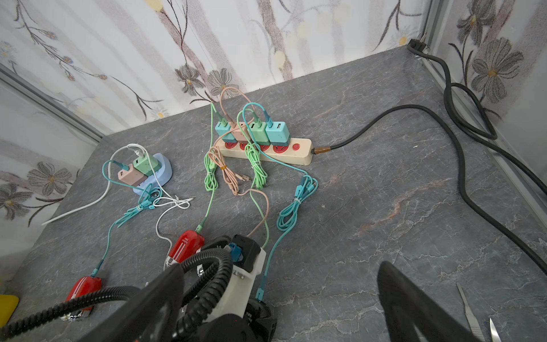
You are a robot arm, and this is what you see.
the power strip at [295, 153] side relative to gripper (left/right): right
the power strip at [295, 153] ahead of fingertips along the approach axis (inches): 12.2
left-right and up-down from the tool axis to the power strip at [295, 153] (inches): right: 1.4, down: 2.8
